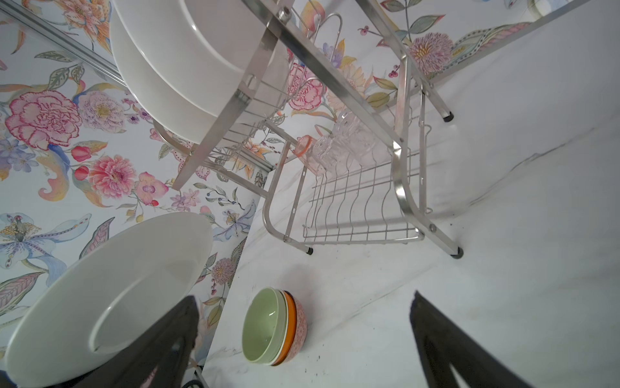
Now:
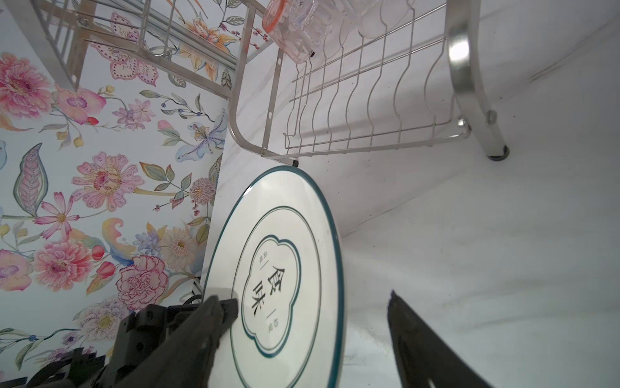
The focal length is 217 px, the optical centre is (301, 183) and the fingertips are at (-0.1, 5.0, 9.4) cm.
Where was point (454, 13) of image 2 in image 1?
[396, 172]
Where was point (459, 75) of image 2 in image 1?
[403, 203]
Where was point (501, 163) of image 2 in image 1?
[459, 260]
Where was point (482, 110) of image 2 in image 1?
[423, 224]
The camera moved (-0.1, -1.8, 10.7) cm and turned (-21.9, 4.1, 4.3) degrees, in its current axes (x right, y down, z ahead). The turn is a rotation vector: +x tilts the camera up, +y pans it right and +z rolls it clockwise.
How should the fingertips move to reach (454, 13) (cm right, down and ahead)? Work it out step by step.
Same point in image 1: (396, 172)
Lens distortion: small
With the camera's turn undone = (396, 172) rotated by (21.9, -4.1, -4.3) degrees = (382, 77)
Parallax in x = 382 - 454 = -72 px
Pixels from centre = 382 - 301 = 81 px
Depth = (focal length * move right - pixels from centre * move ahead) / parallax = (217 * (-0.1) - 81 * 10.7) / (-72) = (-21.7 - 866.7) / (-72) = -888.4 / (-72) = 12.3 cm
Right of the camera ~ 8.7 cm
Down from the camera ~ -9.0 cm
From the fingertips = (right, down, depth) - fingertips = (8.7, -9.0, 12.3) - (-0.1, 5.0, 9.4) = (8.8, -14.0, 2.9) cm
Would the fingertips close on that exact spot? no
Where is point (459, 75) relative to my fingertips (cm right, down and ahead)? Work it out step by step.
Same point in image 1: (403, 203)
Lens distortion: small
With the camera's turn undone = (403, 203) rotated by (21.9, -4.1, -4.3) degrees = (387, 111)
Parallax in x = 387 - 459 = -72 px
Pixels from centre = 387 - 301 = 86 px
Depth = (focal length * move right - pixels from centre * move ahead) / parallax = (217 * (-0.1) - 86 * 10.7) / (-72) = (-21.7 - 920.2) / (-72) = -941.9 / (-72) = 13.1 cm
Right of the camera ~ 9.6 cm
Down from the camera ~ -6.1 cm
From the fingertips = (right, down, depth) - fingertips = (9.6, -6.1, 13.1) - (-0.1, 5.0, 9.4) = (9.7, -11.1, 3.7) cm
Would the fingertips close on that exact spot? no
